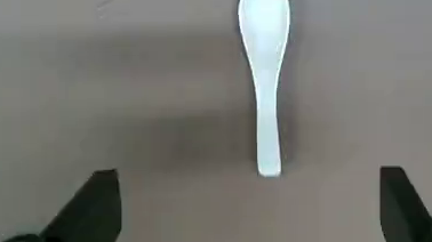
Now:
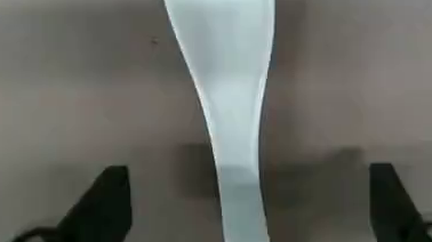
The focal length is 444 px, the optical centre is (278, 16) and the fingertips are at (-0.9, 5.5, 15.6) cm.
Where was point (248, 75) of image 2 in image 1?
[275, 63]
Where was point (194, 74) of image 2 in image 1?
[250, 61]
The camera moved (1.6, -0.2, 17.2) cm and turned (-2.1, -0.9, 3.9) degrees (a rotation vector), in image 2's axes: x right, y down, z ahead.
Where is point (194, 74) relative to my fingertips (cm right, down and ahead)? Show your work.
Match in image 1: (250, 61)
Lens distortion: small
Corrected for the turn = (250, 61) rotated by (2.1, 0.9, -3.9) degrees = (260, 46)
Shift in x = 260 - 194 = 66 px
Pixels from centre = 260 - 278 = -18 px
Depth = (focal length * move right - pixels from centre * move ahead) / shift = (444 * 1.6 - (-18) * 17.2) / 66 = (710.4 - (-309.6)) / 66 = 1020 / 66 = 15.5 cm
Right of the camera = (x - centre x) * depth / focal length = (194 - 278) * 15.5 / 444 = -2.9 cm
Down from the camera = (y - centre y) * depth / focal length = (74 - 16) * 15.5 / 444 = 2.0 cm
Offset = (right, down, depth) - fingertips = (-2.9, 2.0, 15.5) - (-0.9, 5.5, 15.6) = (-2.0, -3.5, -0.1) cm
Is that point where the fingertips would close? no
